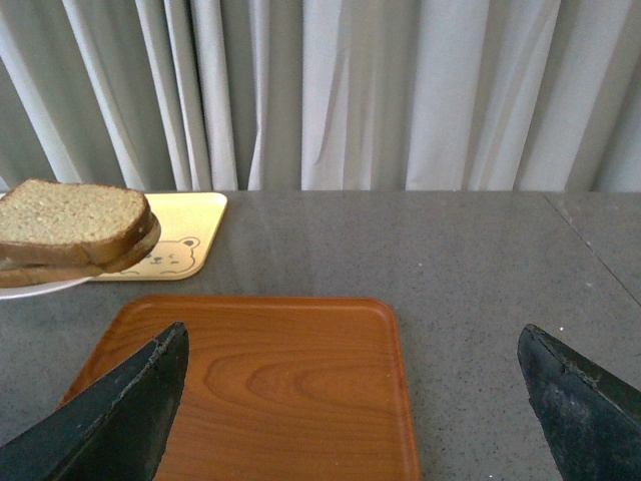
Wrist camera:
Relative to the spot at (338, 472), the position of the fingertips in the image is higher.
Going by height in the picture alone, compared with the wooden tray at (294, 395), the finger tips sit higher.
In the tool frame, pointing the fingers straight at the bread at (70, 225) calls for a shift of 22.3 cm to the left and 8.6 cm down.
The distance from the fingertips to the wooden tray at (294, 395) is 28.7 cm.
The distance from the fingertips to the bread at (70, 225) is 32.9 cm.
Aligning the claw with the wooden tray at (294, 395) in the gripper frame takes 3.2 cm to the left and 23.0 cm down.
